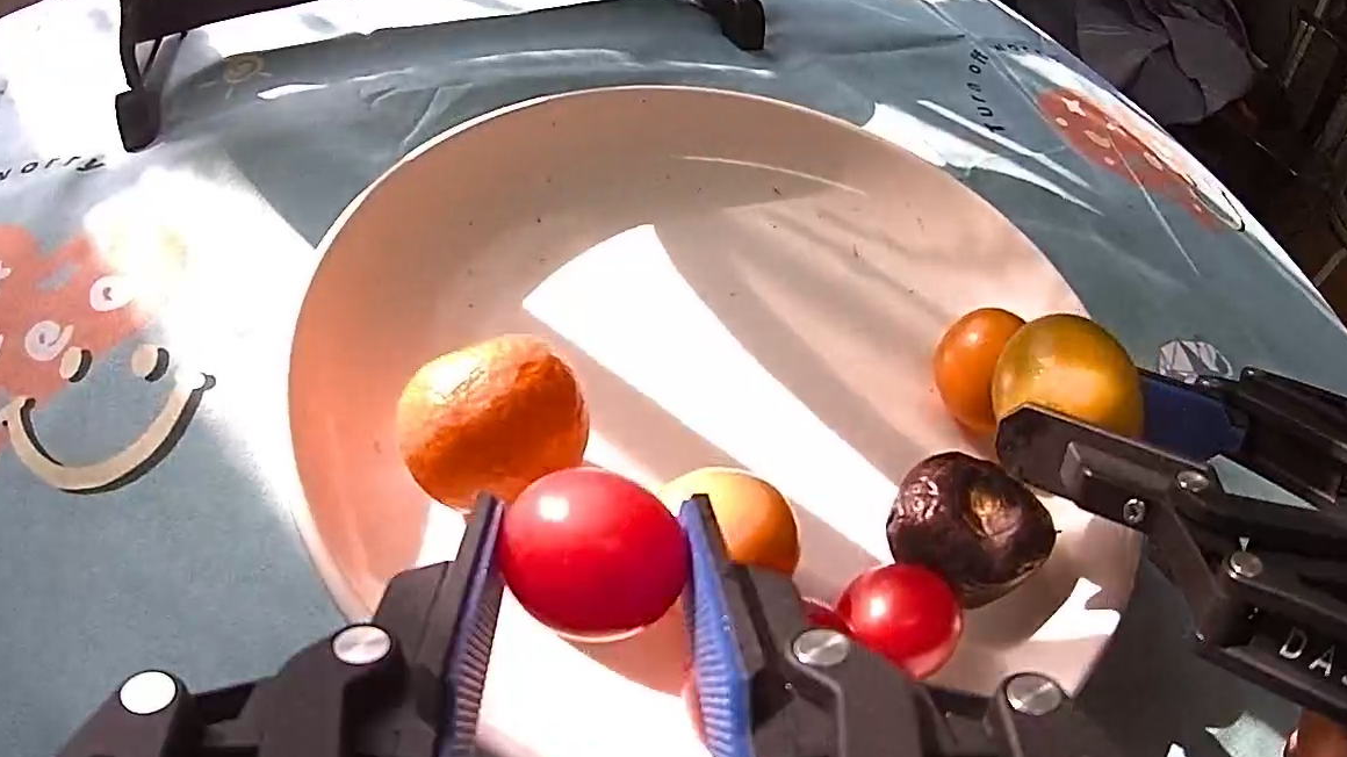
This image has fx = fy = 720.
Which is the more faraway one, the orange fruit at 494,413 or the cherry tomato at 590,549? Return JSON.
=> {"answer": "orange fruit"}
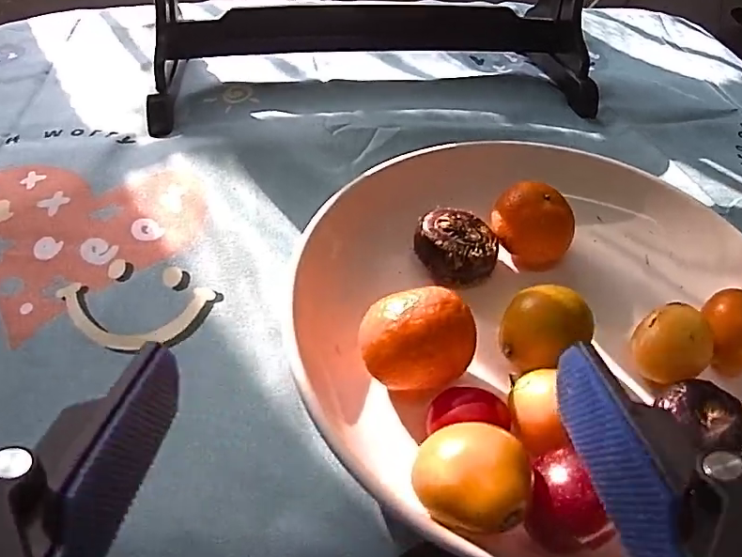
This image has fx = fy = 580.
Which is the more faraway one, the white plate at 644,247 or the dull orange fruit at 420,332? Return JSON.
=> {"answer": "white plate"}
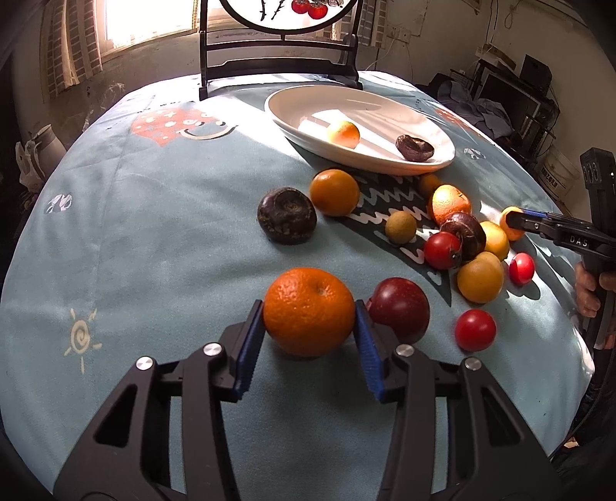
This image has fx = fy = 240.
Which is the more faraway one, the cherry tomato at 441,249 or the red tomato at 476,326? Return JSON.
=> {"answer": "cherry tomato"}
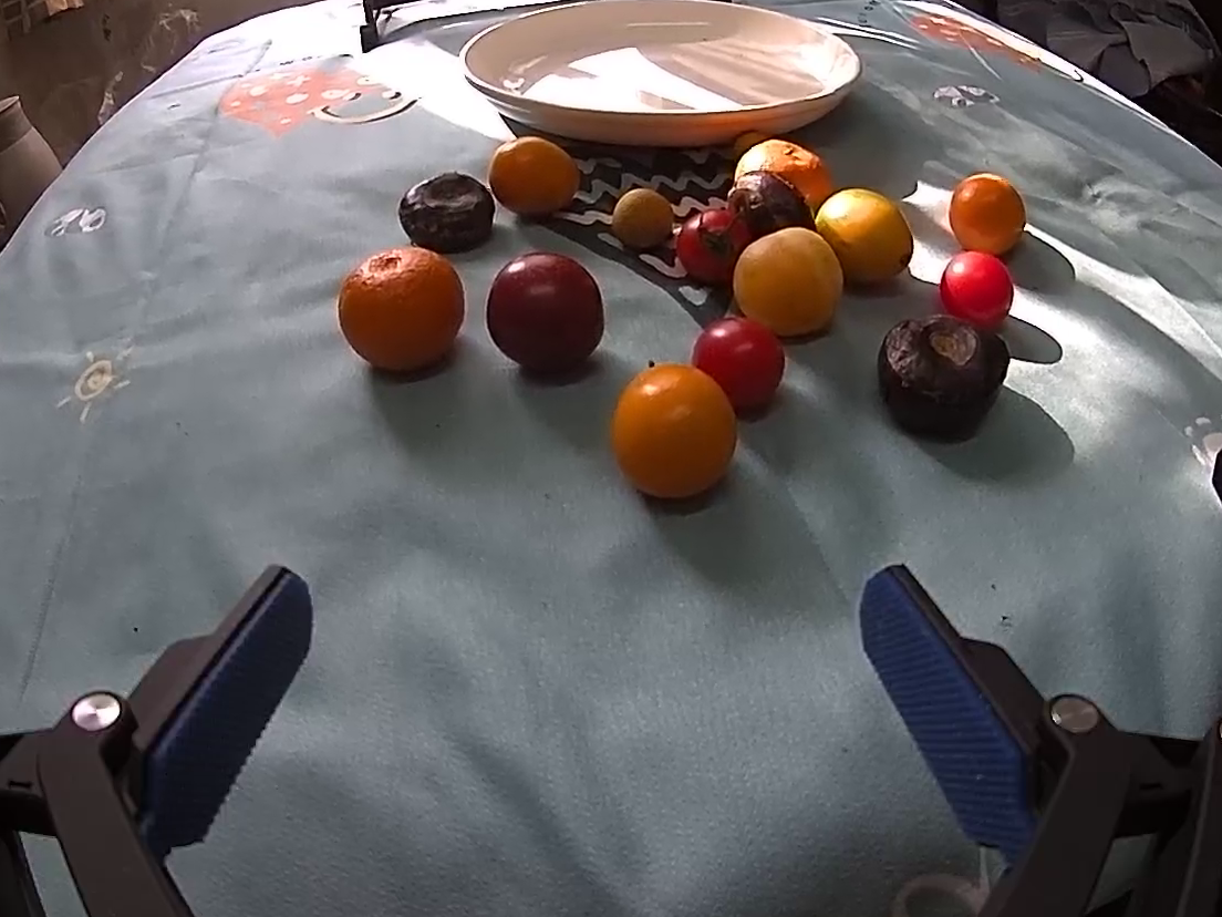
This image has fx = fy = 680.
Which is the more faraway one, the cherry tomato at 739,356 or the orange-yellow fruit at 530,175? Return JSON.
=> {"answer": "orange-yellow fruit"}
